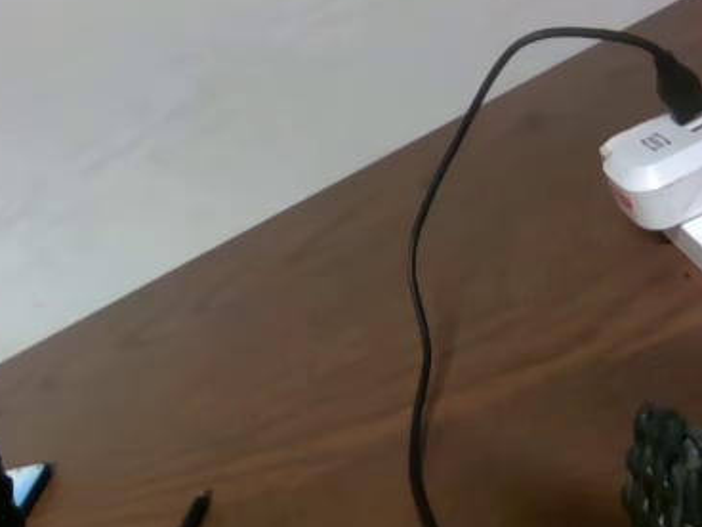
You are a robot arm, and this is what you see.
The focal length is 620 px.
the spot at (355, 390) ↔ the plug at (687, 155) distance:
8.2 inches
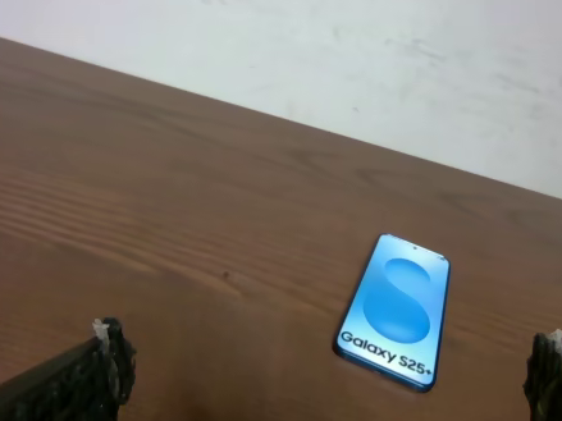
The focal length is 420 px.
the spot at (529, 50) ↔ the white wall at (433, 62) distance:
4.8 inches
